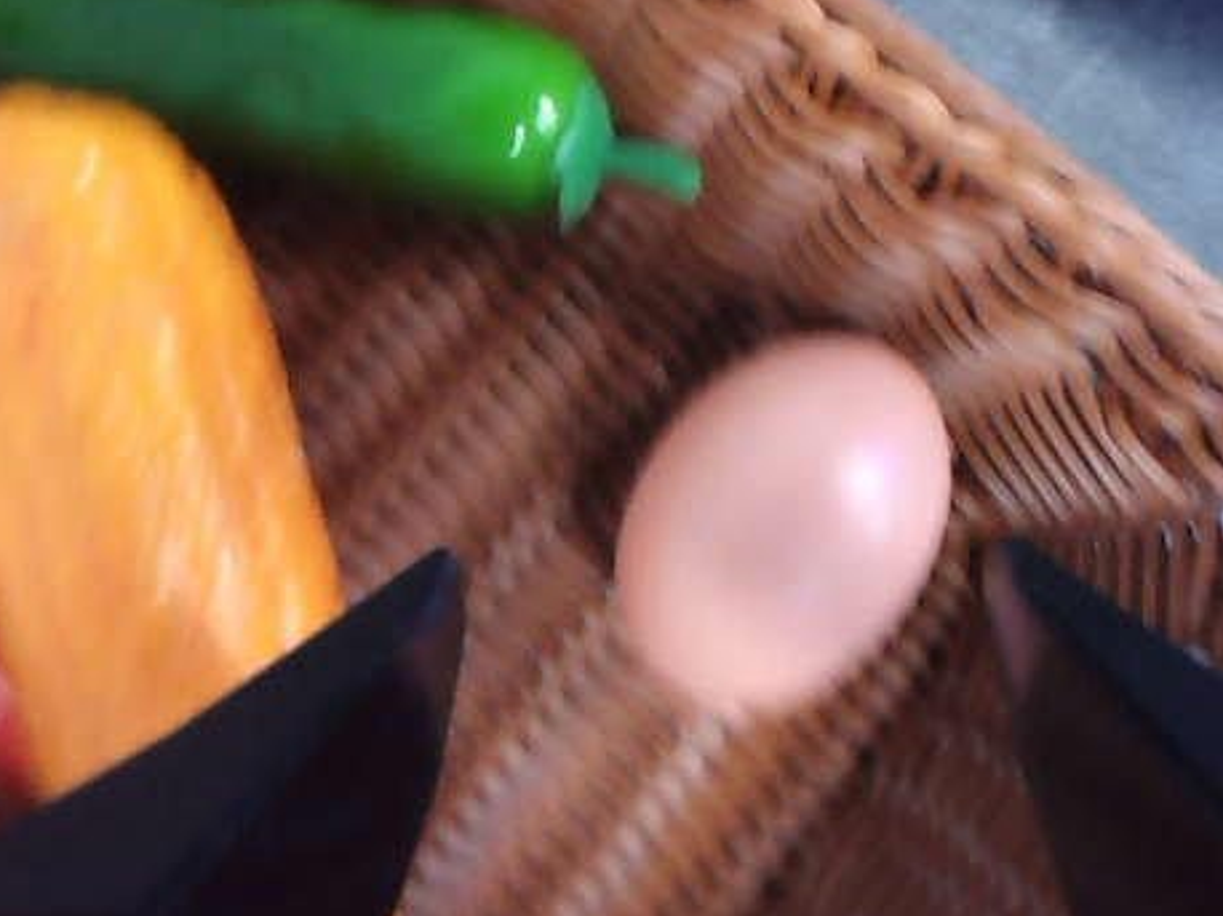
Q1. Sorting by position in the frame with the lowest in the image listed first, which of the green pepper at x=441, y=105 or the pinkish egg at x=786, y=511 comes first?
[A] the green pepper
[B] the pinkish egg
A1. [B]

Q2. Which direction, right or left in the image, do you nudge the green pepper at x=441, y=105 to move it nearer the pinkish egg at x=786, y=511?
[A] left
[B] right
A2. [B]

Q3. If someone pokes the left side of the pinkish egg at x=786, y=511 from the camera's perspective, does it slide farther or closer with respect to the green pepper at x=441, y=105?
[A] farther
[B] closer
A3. [A]

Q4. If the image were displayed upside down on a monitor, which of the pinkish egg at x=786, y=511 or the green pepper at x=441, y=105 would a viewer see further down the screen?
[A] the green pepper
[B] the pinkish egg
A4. [A]

